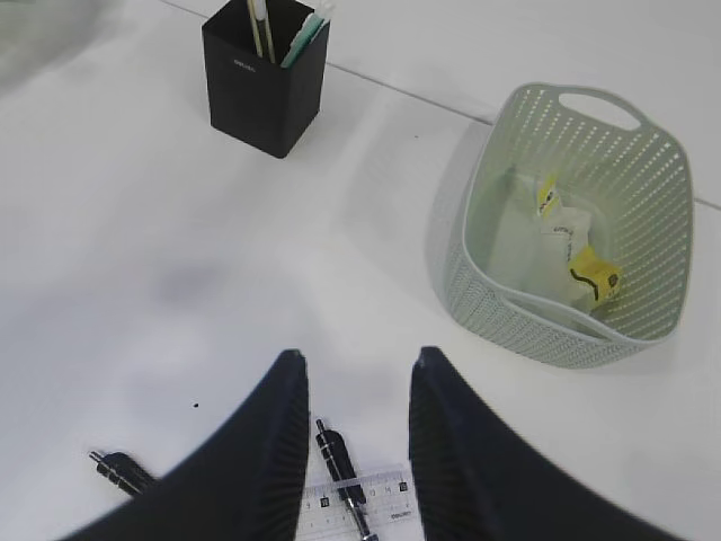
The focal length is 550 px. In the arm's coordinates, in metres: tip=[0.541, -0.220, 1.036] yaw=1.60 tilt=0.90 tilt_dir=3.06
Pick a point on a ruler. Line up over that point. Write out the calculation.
Ruler: pixel (355, 496)
Spot straight below the gripper: (293, 472)
Offset right in the image: about 0.038 m
Offset up in the image: about -0.015 m
Image right, in the arm's axes = (cos(yaw), sin(yaw)) = (cos(1.60), sin(1.60)) = (-0.029, 1.000)
Image up, in the arm's axes = (-sin(yaw), cos(yaw)) = (-1.000, -0.029)
Move = offset right * image right + offset up * image up = 0.038 * (-0.029, 1.000) + (-0.015) * (-1.000, -0.029) = (0.014, 0.038) m
New position = tip + move = (0.541, -0.220) + (0.014, 0.038) = (0.555, -0.182) m
Distance to move = sqrt(0.014^2 + 0.038^2) = 0.040 m
Already lined up (within 0.02 m)? 0.040 >= 0.02, so no
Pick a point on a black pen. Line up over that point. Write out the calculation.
Black pen: pixel (339, 457)
Spot straight below the gripper: (293, 472)
Offset right in the image: about 0.028 m
Offset up in the image: about 0.008 m
Image right, in the arm's axes = (cos(yaw), sin(yaw)) = (cos(1.60), sin(1.60)) = (-0.029, 1.000)
Image up, in the arm's axes = (-sin(yaw), cos(yaw)) = (-1.000, -0.029)
Move = offset right * image right + offset up * image up = 0.028 * (-0.029, 1.000) + 0.008 * (-1.000, -0.029) = (-0.009, 0.028) m
New position = tip + move = (0.541, -0.220) + (-0.009, 0.028) = (0.532, -0.192) m
Distance to move = sqrt((-0.009)^2 + 0.028^2) = 0.029 m
Already lined up (within 0.02 m)? 0.029 >= 0.02, so no
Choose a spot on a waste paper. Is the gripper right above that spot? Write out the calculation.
Waste paper: pixel (569, 241)
Spot straight below the gripper: (293, 472)
Offset right in the image: about 0.225 m
Offset up in the image: about 0.179 m
Image right, in the arm's axes = (cos(yaw), sin(yaw)) = (cos(1.60), sin(1.60)) = (-0.029, 1.000)
Image up, in the arm's axes = (-sin(yaw), cos(yaw)) = (-1.000, -0.029)
Move = offset right * image right + offset up * image up = 0.225 * (-0.029, 1.000) + 0.179 * (-1.000, -0.029) = (-0.186, 0.220) m
New position = tip + move = (0.541, -0.220) + (-0.186, 0.220) = (0.355, 0.000) m
Distance to move = sqrt((-0.186)^2 + 0.220^2) = 0.288 m
Lined up (within 0.02 m)? 0.288 >= 0.02, so no
